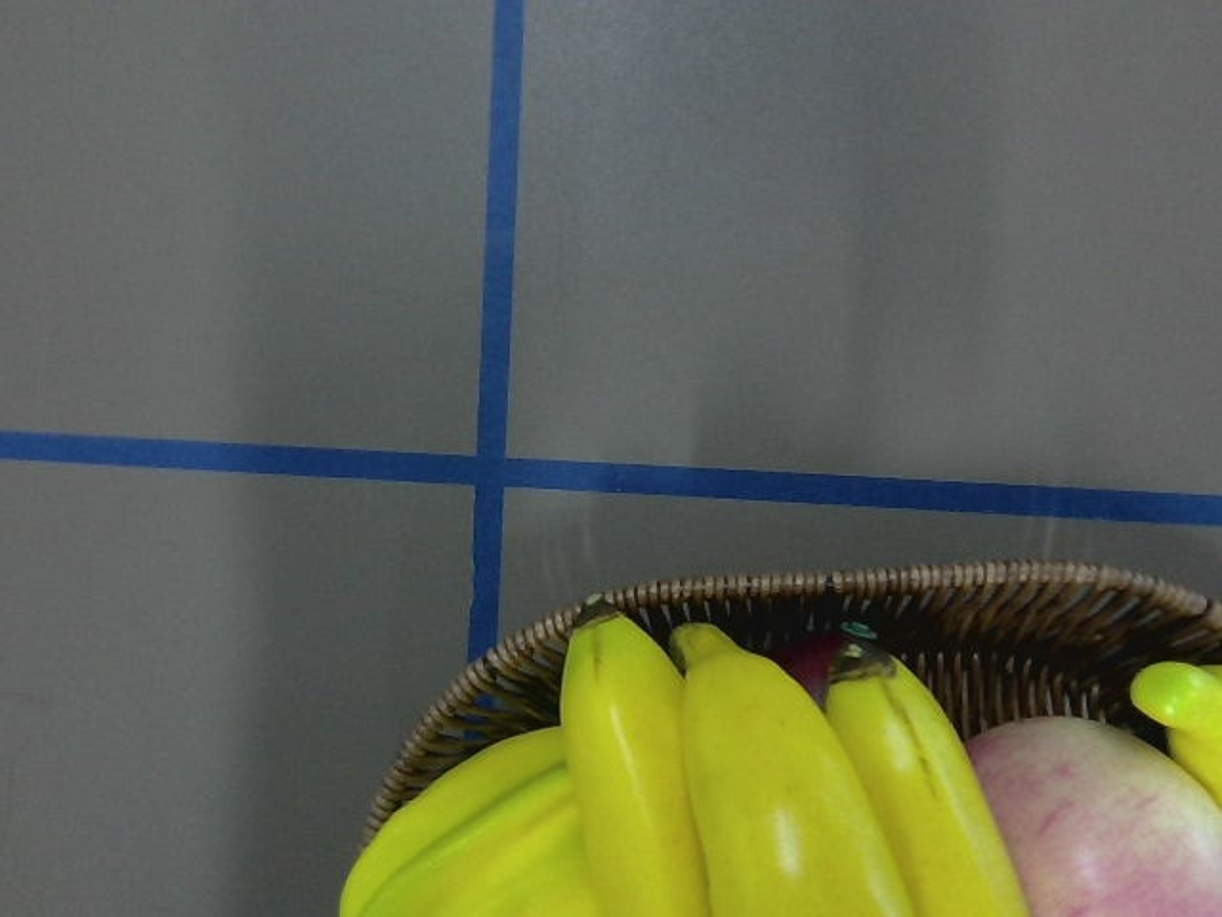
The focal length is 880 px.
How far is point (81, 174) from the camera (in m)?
0.297
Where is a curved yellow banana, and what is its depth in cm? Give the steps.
Pixel: (791, 831)
Edges: (689, 790), (847, 760)
Size in pixels = sqrt((847 - 689)^2 + (790 - 760)^2) = 161 px
Physical size ≈ 3.3 cm
Distance from the camera = focal length * physical size / size in pixels = 880 * 3.3 / 161 = 18.0 cm
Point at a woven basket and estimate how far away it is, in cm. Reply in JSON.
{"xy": [1012, 639], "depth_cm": 26.9}
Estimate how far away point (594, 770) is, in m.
0.196
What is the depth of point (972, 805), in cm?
19.0
